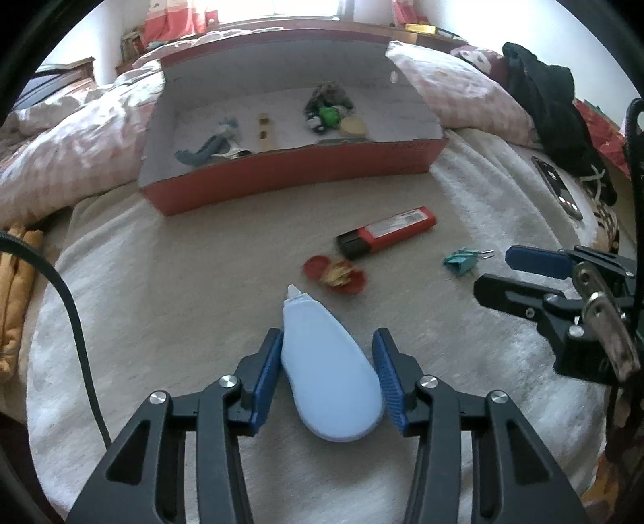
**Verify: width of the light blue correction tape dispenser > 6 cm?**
No

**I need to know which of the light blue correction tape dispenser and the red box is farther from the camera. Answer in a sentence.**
Between the light blue correction tape dispenser and the red box, the object deeper in the scene is the red box.

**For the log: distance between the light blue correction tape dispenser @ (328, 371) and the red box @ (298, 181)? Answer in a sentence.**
Going straight from the light blue correction tape dispenser to the red box covers 15.8 cm.

